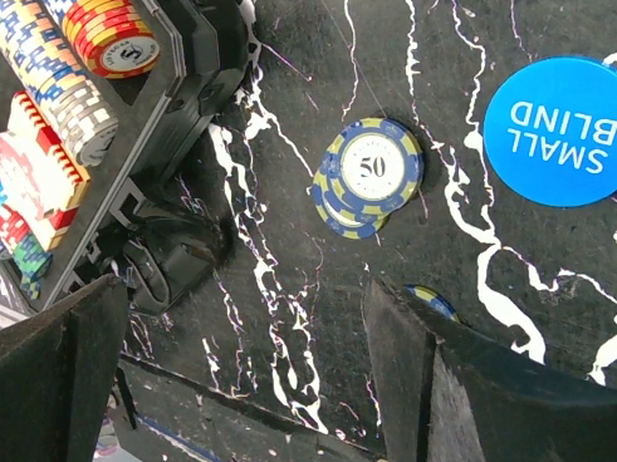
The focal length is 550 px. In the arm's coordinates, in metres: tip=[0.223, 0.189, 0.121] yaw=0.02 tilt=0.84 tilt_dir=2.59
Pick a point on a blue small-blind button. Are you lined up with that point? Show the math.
Blue small-blind button: at (568, 119)
Where the gripper would land if lowered straight down: (425, 182)
Gap right in the image ≈ 0.047 m
Gap up in the image ≈ 0.034 m
Image right, in the arm's axes = (cos(yaw), sin(yaw)) = (cos(0.02), sin(0.02)) = (1.000, 0.020)
Image up, in the arm's axes = (-sin(yaw), cos(yaw)) = (-0.020, 1.000)
Move = gap right × image right + gap up × image up = 0.047 × (1.000, 0.020) + 0.034 × (-0.020, 1.000) = (0.046, 0.035) m
Target = tip + move = (0.223, 0.189) + (0.046, 0.035) = (0.269, 0.224) m
Distance to move = √(0.046² + 0.035²) = 0.058 m
Lined up (within 0.02 m)? 0.058 ≥ 0.02, so no
